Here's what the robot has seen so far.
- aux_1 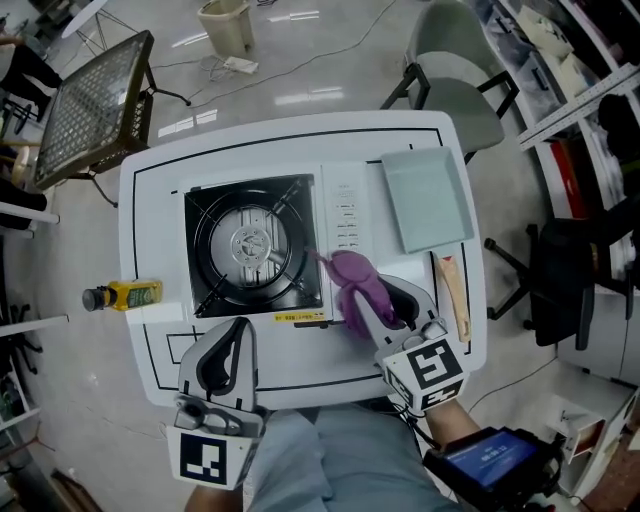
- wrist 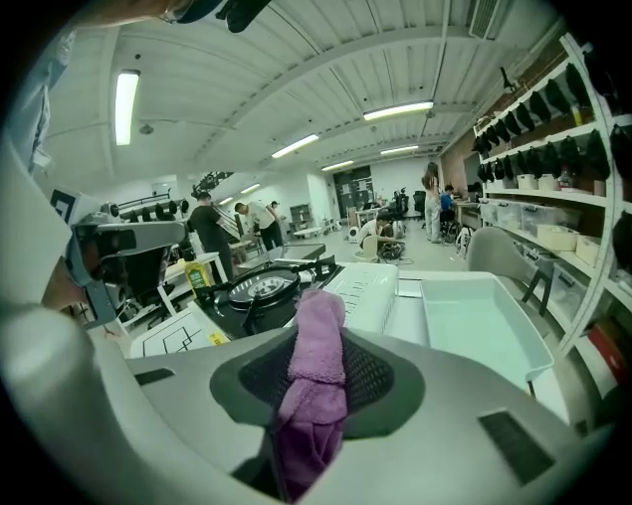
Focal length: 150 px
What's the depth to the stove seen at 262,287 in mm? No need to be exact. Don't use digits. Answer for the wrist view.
Two hundred seventy-seven millimetres.
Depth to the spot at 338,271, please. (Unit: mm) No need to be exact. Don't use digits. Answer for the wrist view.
Two hundred seventy-one millimetres.
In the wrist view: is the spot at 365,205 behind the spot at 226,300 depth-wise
Yes.
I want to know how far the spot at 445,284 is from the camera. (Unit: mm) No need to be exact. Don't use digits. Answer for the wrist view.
Two hundred twenty-five millimetres.
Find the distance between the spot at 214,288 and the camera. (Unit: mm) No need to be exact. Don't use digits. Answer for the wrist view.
Two hundred forty-eight millimetres.
